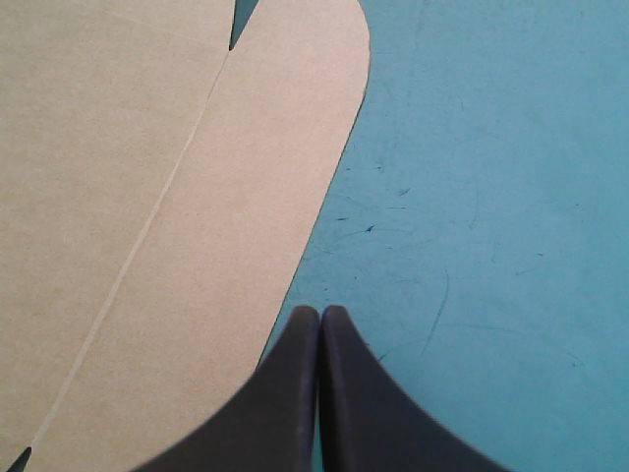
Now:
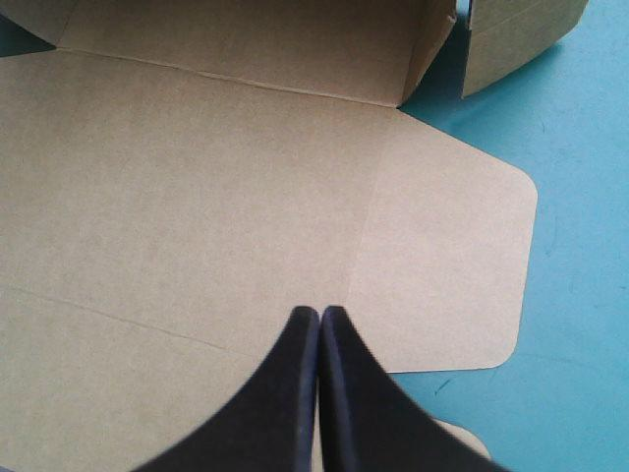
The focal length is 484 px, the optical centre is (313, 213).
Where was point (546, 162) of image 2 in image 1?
[466, 138]
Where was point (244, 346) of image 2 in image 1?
[176, 341]
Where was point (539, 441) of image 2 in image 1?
[468, 407]
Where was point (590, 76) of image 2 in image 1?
[503, 52]
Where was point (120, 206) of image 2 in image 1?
[36, 205]
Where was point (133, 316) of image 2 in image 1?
[56, 319]
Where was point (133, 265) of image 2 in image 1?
[53, 267]
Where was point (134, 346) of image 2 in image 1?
[59, 351]
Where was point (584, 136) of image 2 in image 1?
[500, 111]
